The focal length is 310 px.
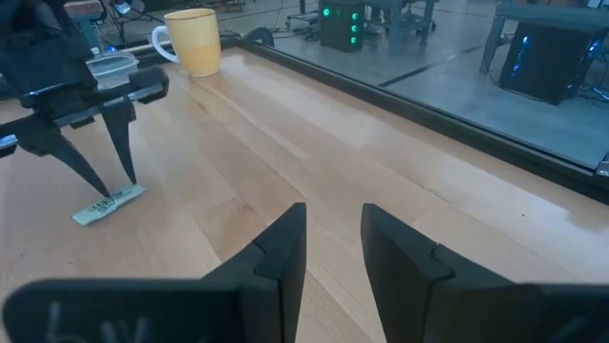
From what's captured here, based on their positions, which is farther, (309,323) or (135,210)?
(135,210)

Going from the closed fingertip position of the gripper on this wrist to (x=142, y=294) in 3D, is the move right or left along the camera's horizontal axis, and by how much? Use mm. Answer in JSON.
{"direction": "left", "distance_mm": 28}

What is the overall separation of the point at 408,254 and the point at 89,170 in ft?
1.059

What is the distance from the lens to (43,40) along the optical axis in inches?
9.78

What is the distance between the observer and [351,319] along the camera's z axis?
7.88 inches

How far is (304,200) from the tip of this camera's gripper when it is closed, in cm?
18.6

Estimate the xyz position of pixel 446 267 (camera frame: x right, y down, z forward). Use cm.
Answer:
(2.9, 2.0, 6.3)

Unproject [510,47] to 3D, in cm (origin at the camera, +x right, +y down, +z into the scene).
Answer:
(171.3, -102.7, 255.2)

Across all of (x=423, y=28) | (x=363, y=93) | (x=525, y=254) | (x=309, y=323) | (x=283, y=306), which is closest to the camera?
(x=283, y=306)

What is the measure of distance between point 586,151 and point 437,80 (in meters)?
1.260

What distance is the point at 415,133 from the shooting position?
1.248ft

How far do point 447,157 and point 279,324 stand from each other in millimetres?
326

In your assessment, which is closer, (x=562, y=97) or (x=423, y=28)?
(x=562, y=97)

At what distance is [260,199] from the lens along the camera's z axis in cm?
29.8

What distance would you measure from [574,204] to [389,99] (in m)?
0.238

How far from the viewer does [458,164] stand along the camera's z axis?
32.7cm

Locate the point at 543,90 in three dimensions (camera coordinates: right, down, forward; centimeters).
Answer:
(188.7, -63.5, 241.8)

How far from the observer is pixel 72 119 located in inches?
11.31

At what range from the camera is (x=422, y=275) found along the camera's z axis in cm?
6.3

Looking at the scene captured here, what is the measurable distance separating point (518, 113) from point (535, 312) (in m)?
2.714

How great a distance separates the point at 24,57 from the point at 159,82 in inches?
4.10

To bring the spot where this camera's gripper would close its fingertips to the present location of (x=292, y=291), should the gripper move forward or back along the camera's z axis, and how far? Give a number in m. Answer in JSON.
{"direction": "back", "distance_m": 0.038}

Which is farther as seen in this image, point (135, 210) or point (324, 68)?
point (324, 68)

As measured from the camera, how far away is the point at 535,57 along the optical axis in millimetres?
2403

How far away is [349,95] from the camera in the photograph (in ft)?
1.565

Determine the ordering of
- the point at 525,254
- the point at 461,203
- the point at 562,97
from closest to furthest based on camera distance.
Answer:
the point at 525,254 < the point at 461,203 < the point at 562,97

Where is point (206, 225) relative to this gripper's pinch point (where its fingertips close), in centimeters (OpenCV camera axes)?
(-9.9, 3.0, 16.6)
